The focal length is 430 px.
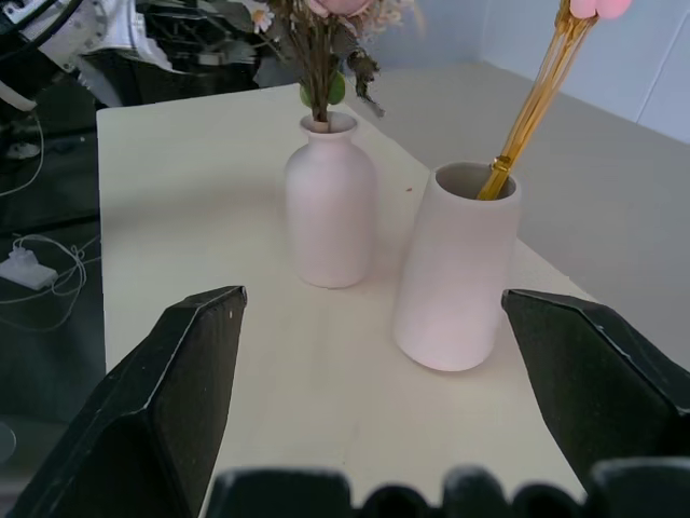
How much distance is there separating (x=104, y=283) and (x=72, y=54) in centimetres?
19.2

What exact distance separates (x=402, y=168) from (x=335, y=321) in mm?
281

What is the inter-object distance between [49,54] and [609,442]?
41.3cm

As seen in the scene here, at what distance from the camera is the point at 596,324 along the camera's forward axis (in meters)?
0.072

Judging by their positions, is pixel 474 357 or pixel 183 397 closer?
pixel 183 397

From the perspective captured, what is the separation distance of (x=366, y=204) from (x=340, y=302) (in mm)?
92

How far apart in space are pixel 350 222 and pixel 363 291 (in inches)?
3.10

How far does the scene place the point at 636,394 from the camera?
0.062m

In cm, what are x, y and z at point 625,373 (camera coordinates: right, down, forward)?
(4.4, 1.8, 6.4)

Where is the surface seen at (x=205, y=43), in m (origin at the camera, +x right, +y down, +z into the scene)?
(-0.107, -0.171, 0.335)

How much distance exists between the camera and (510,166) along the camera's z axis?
0.248 meters

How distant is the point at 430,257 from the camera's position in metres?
0.252

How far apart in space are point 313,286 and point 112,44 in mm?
259

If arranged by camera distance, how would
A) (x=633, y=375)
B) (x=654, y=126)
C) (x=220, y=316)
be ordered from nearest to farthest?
(x=633, y=375) → (x=220, y=316) → (x=654, y=126)

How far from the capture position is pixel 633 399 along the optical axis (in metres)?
0.063

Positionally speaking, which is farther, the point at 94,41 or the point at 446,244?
the point at 94,41

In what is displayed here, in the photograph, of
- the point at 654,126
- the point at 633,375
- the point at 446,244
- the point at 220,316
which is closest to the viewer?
the point at 633,375

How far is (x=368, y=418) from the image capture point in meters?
0.287

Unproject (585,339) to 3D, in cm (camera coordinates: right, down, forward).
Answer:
(4.2, 1.4, 7.3)

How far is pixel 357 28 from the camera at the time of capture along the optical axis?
0.263 meters

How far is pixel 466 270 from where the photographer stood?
0.245 metres

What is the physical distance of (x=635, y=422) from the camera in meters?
0.063

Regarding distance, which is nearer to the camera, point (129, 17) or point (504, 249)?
point (504, 249)
